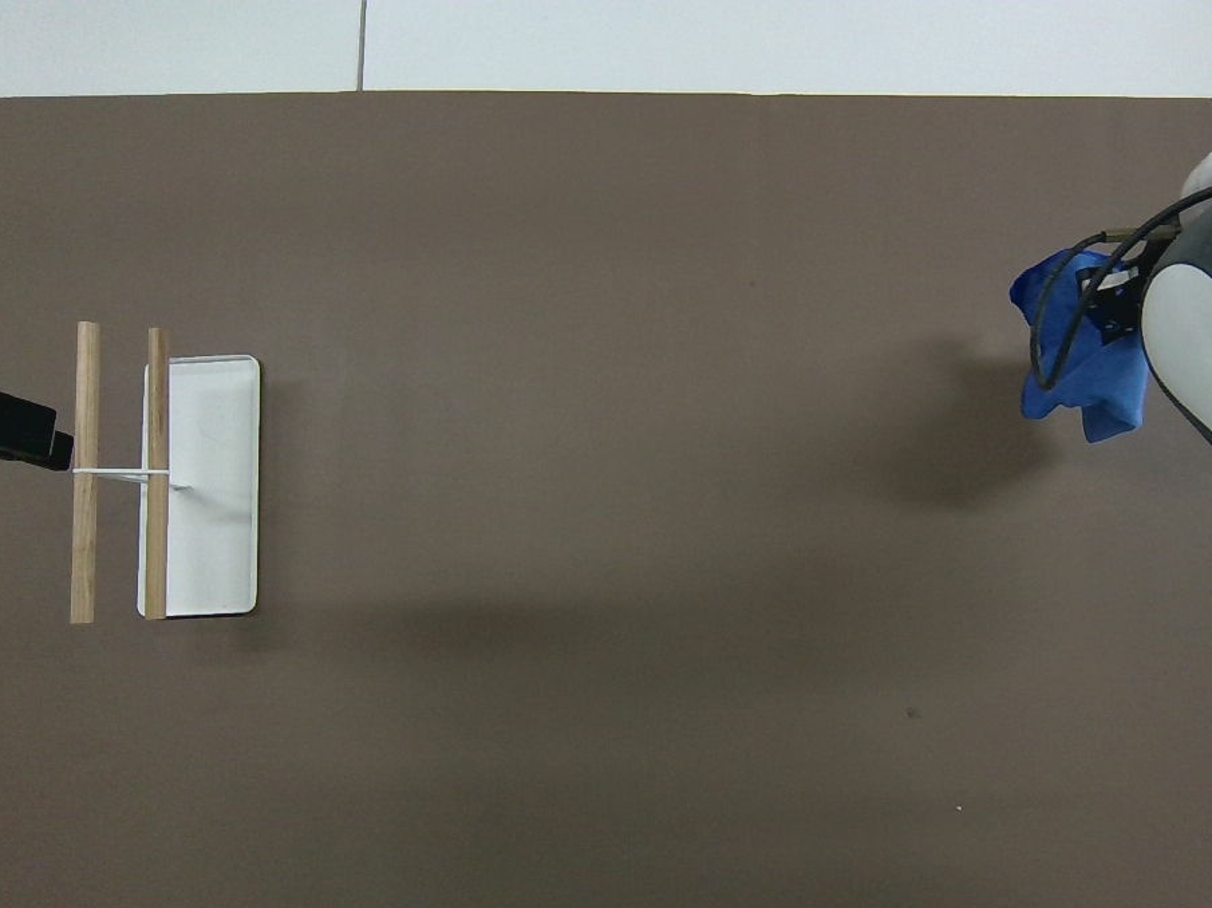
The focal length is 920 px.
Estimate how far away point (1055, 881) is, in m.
0.816
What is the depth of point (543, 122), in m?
0.891
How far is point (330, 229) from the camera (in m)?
0.882
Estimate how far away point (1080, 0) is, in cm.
91.3
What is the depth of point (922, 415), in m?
0.867
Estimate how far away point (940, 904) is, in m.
0.815
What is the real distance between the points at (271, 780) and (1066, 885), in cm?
71.4
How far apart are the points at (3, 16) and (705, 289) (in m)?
0.763
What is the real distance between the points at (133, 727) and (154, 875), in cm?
13.1
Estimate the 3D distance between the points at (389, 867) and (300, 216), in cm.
61.2
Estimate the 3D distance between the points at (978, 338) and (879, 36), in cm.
32.0
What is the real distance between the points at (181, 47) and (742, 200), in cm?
58.3
